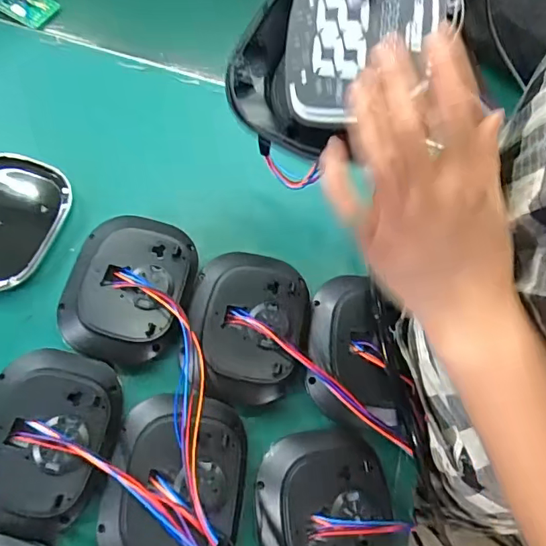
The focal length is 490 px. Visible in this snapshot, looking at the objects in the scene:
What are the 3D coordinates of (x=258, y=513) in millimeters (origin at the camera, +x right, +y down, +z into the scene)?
(-12, 202, 433)

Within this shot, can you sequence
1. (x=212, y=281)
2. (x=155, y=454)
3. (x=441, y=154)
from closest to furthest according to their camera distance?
1. (x=441, y=154)
2. (x=155, y=454)
3. (x=212, y=281)

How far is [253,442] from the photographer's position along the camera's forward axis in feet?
1.57

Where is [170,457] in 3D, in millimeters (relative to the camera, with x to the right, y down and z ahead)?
(-85, 152, 422)

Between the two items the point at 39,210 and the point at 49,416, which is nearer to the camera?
the point at 49,416

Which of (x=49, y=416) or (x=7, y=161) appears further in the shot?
(x=7, y=161)

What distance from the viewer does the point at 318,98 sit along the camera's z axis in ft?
0.89

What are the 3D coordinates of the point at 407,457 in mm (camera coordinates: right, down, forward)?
(124, 167, 464)

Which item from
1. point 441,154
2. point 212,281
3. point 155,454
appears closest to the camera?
point 441,154

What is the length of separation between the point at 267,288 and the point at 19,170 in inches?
11.40

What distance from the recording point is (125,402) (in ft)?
1.48

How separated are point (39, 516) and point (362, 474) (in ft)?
0.87

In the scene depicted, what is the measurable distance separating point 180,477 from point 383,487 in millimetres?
173

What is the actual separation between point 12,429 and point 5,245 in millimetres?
185

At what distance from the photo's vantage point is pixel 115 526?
0.42m

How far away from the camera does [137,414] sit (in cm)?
44.7

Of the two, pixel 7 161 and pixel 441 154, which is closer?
pixel 441 154

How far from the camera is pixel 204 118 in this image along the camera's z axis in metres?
0.65

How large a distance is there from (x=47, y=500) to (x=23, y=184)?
300 millimetres

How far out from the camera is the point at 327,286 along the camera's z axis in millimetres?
493

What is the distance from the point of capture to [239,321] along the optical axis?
46.2cm

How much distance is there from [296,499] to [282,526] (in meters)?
0.02

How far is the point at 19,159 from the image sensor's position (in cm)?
51.2
